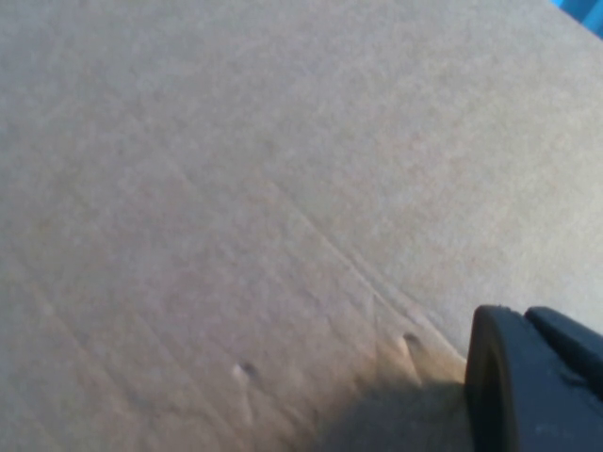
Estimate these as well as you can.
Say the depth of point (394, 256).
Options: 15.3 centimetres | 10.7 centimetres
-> 15.3 centimetres
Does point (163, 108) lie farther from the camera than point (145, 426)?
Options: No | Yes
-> Yes
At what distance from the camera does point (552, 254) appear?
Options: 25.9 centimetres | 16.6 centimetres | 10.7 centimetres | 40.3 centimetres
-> 16.6 centimetres
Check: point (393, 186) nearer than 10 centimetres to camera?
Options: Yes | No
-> No
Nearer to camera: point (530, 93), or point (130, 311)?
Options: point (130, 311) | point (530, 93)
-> point (130, 311)
